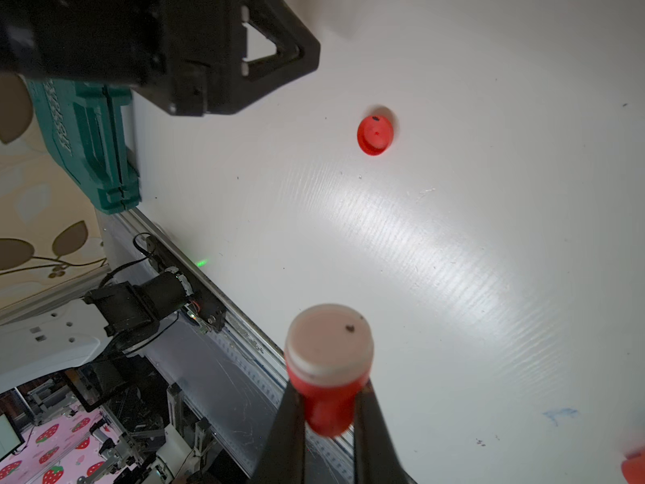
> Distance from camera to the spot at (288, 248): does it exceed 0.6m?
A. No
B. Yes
A. No
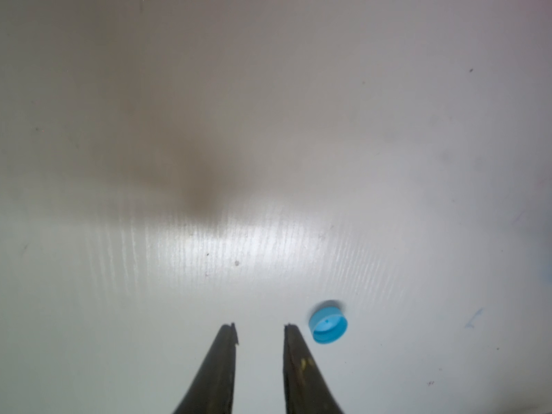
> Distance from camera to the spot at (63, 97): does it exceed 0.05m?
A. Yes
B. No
A. Yes
